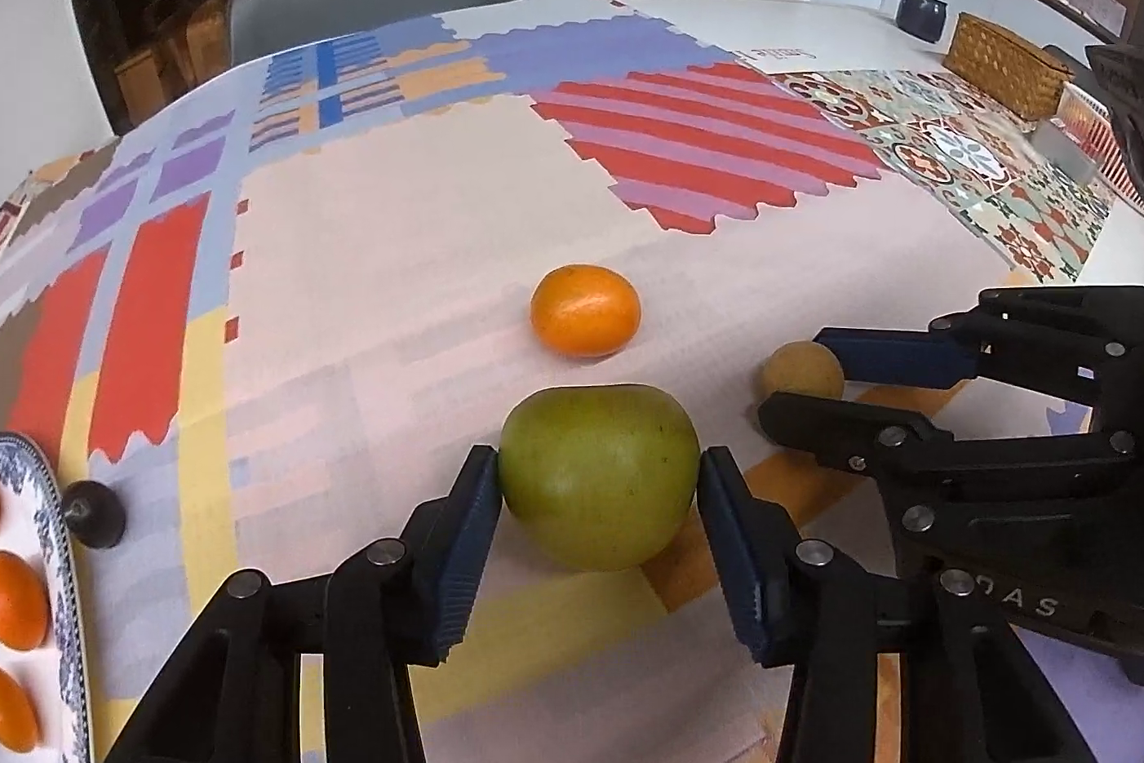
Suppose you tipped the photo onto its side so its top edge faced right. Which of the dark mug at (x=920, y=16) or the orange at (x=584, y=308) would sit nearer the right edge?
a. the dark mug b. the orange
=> a
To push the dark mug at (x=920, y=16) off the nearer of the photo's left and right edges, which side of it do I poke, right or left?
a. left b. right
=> a
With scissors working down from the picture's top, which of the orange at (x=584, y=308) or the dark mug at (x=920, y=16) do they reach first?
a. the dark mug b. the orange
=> a
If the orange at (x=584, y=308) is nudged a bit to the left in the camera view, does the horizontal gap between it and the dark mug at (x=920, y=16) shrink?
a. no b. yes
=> a
